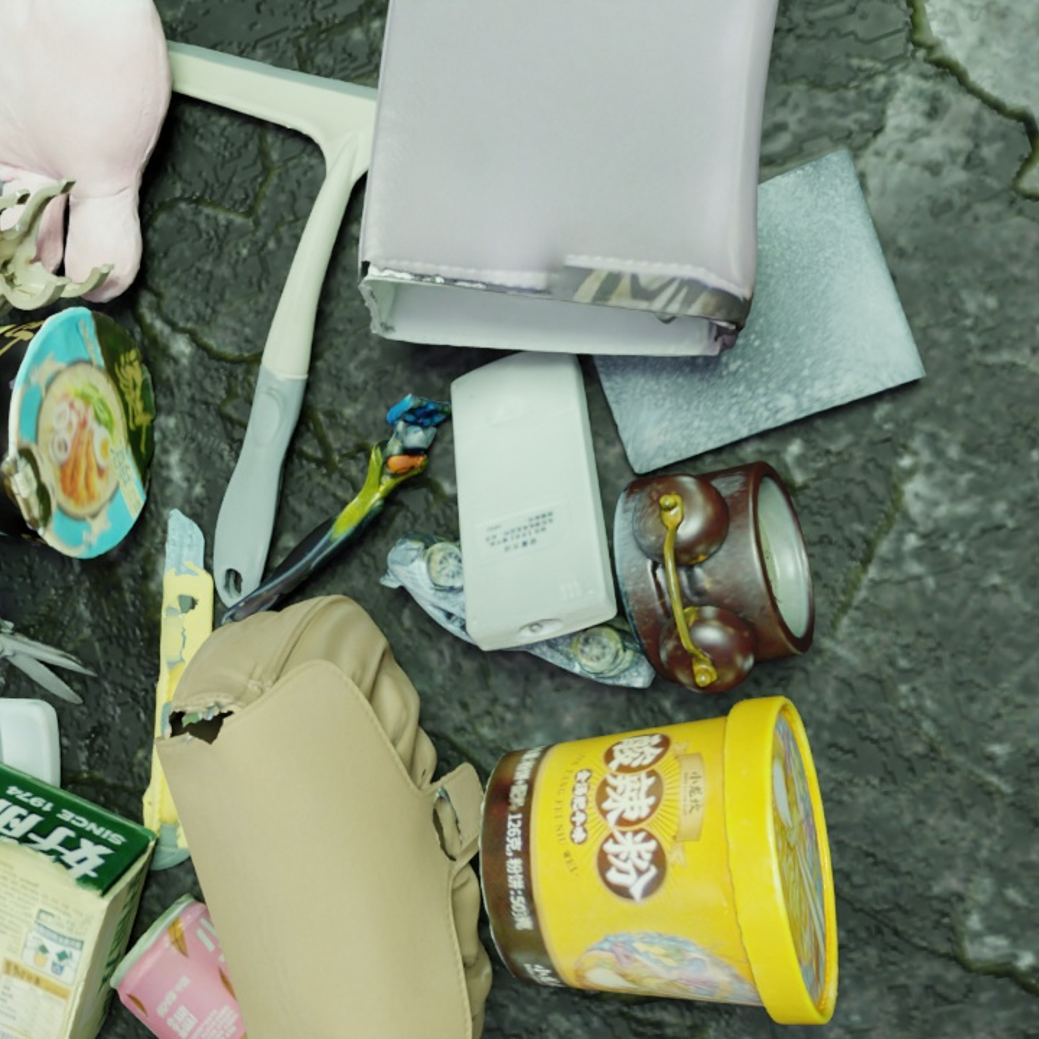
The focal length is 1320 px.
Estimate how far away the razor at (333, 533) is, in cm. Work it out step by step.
Edge pixels: (423, 398), (241, 620)
Real size across the line of sight ≈ 12.5 cm
Apparent size = √((423 - 241)² + (620 - 398)²) = 287 px
Distance = focal length · real size / apparent size = 1320 · 12.5 / 287 = 57.5 cm
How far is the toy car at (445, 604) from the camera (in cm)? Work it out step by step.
Edge pixels: (389, 550), (647, 687)
Real size across the line of sight ≈ 12.2 cm
Apparent size = √((647 - 389)² + (687 - 550)²) = 292 px
Distance = focal length · real size / apparent size = 1320 · 12.2 / 292 = 55.2 cm
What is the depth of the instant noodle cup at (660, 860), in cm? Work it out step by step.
Edge pixels: (481, 860), (832, 860)
Real size across the line of sight ≈ 13.7 cm
Apparent size = 832 - 481 = 351 px
Distance = focal length · real size / apparent size = 1320 · 13.7 / 351 = 51.5 cm
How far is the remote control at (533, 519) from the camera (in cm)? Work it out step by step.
Edge pixels: (507, 356), (545, 641)
Real size across the line of sight ≈ 11.5 cm
Apparent size = √((545 - 507)² + (641 - 356)²) = 288 px
Distance = focal length · real size / apparent size = 1320 · 11.5 / 288 = 52.7 cm
